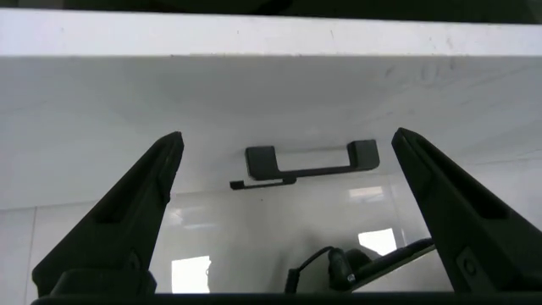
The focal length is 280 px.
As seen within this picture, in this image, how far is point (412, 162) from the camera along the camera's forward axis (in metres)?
0.11
